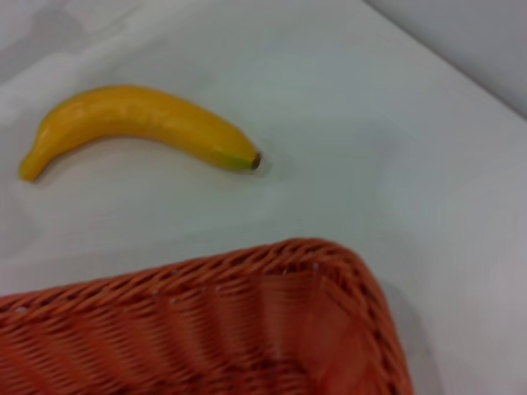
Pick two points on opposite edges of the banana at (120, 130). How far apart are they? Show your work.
True size ≈ 13.8 cm
Edges: (36, 135), (234, 125)
Apparent size = √((234 - 36)² + (135 - 125)²) = 198 px
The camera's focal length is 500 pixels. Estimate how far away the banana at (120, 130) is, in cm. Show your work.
Depth = focal length · true size / apparent size = 500 · 13.8 / 198 = 34.8 cm
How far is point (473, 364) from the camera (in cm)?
28.3
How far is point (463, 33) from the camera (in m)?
0.38
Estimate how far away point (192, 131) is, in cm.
34.1
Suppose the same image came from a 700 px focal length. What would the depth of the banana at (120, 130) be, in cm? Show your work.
Depth = focal length · true size / apparent size = 700 · 13.8 / 198 = 48.8 cm
